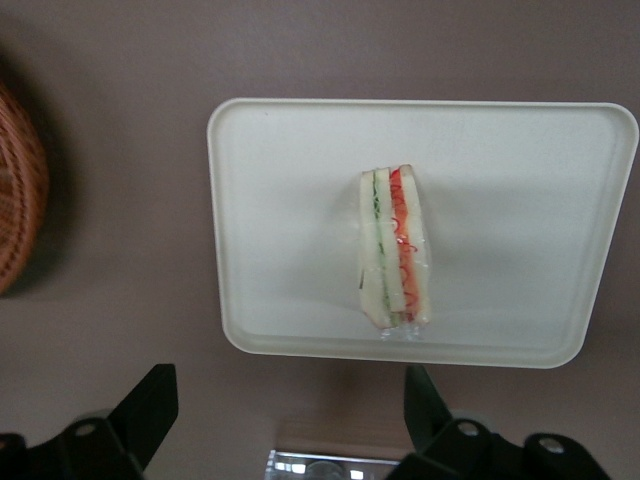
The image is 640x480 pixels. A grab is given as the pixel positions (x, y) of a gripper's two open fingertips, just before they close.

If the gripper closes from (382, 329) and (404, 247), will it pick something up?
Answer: No

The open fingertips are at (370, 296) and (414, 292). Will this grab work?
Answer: No

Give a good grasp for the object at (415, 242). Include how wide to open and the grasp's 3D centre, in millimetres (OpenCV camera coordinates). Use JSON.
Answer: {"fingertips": [[346, 290], [438, 283]], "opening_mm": 77, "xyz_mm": [58, 35, 326]}

